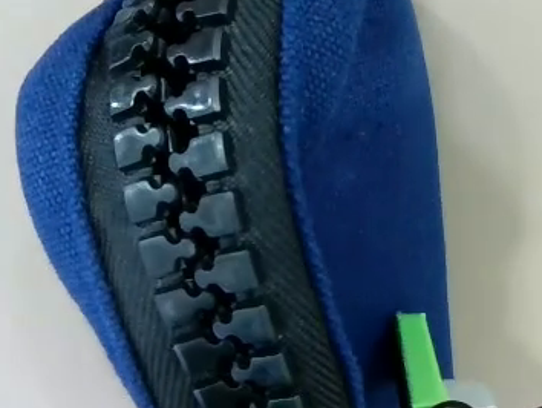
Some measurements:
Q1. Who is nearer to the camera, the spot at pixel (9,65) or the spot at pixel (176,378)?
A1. spot at pixel (176,378)

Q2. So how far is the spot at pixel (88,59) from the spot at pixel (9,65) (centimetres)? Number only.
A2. 10.9

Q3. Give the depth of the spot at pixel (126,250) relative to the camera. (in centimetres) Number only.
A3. 8.0

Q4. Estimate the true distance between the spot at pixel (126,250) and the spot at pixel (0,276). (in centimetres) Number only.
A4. 14.7

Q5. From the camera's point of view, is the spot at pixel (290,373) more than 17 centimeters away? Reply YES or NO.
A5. NO

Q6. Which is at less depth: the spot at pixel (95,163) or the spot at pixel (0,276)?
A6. spot at pixel (95,163)

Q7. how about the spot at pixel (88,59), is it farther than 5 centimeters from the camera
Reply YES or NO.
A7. YES

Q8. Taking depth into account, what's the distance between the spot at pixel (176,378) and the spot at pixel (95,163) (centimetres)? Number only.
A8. 3.5

